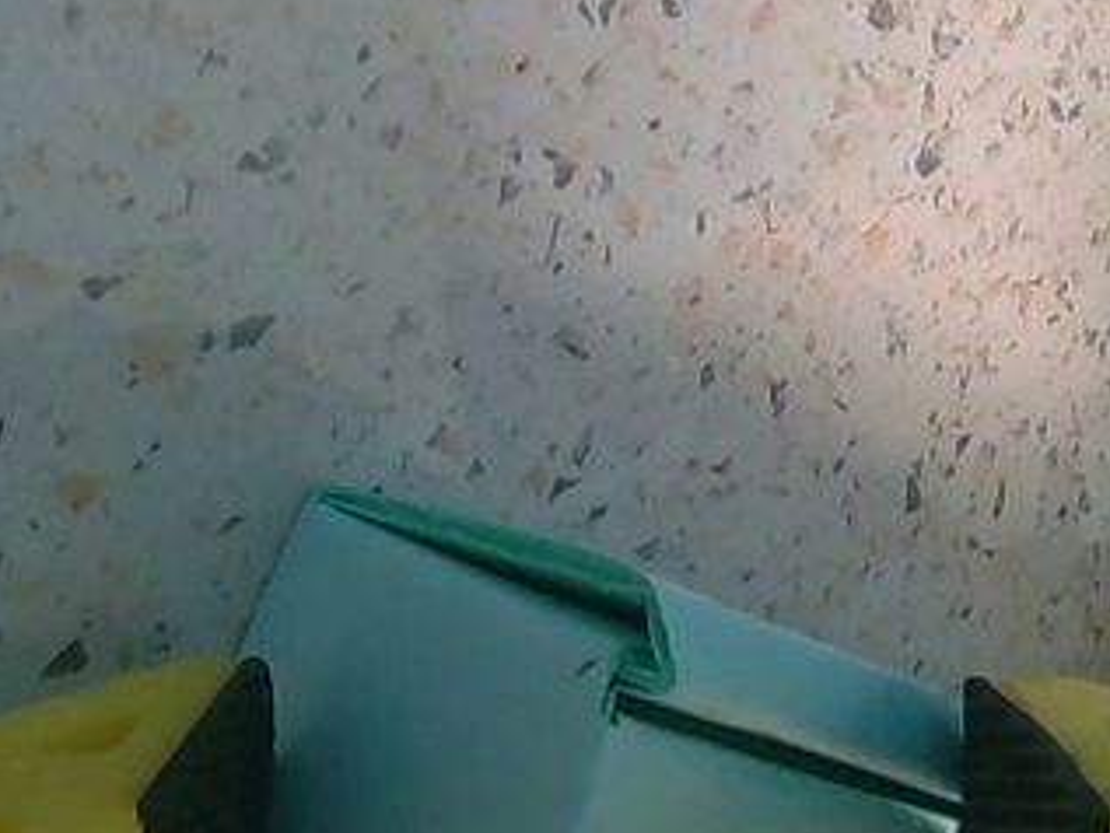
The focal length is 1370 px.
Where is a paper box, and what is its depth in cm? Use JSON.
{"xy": [604, 831], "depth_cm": 7.6}
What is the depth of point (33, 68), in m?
0.092
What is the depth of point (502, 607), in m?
0.083
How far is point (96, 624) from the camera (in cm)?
9.8
